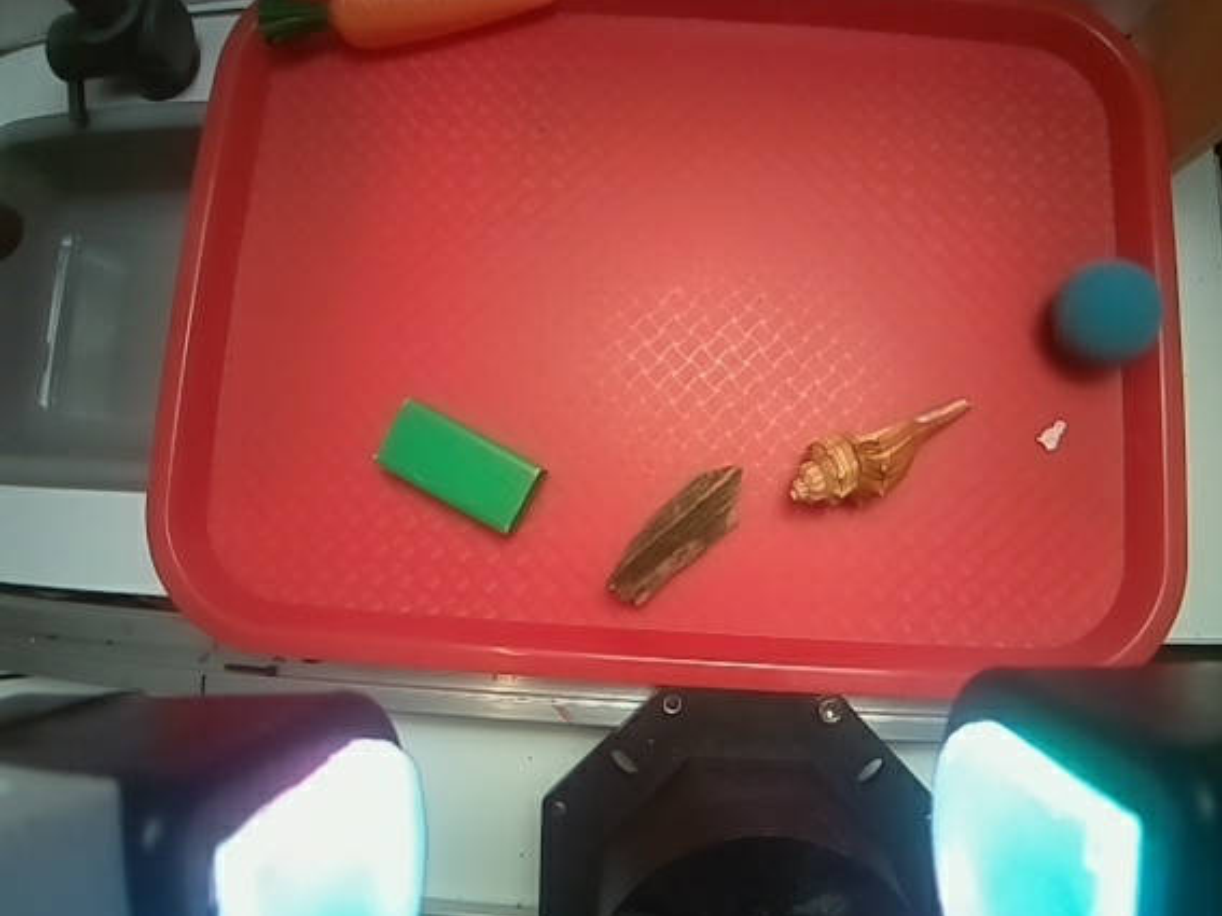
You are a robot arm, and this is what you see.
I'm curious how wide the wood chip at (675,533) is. 0.9 inches
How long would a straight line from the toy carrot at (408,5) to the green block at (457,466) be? 7.6 inches
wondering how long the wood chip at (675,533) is 2.6 inches
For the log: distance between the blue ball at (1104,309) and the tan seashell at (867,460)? 4.3 inches
